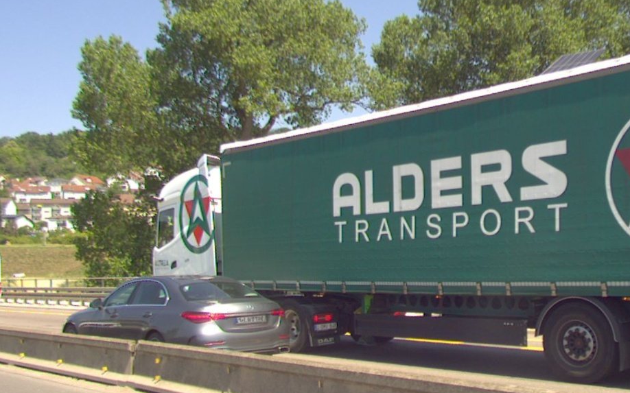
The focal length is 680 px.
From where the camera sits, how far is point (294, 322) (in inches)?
378

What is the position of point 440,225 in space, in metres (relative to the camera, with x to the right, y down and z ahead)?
(1.83, 0.40, 9.86)

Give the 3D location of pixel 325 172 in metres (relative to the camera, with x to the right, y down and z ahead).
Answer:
(0.21, -0.40, 11.97)

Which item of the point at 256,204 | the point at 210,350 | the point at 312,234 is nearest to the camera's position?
the point at 210,350

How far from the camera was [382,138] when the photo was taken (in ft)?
35.8

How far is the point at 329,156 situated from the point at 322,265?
1803 mm

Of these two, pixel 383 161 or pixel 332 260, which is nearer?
pixel 383 161

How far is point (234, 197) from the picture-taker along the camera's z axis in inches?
552

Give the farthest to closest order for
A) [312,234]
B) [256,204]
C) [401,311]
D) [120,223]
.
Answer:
[120,223]
[256,204]
[312,234]
[401,311]

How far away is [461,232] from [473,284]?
754mm

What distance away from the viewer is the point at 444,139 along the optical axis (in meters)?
9.97

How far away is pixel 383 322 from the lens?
12.5 meters

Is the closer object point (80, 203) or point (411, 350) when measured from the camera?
point (411, 350)

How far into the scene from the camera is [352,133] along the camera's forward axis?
1147 centimetres

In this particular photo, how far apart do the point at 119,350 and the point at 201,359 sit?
79.4 inches

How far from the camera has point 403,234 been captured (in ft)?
34.2

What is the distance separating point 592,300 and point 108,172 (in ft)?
146

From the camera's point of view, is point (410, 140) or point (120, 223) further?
point (120, 223)

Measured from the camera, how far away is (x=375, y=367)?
1018 centimetres

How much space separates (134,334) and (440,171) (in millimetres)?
5023

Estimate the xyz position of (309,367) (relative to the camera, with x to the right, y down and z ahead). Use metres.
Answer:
(-0.08, 2.59, 10.69)

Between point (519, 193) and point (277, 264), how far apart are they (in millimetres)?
5332

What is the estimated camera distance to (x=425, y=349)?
1267 centimetres
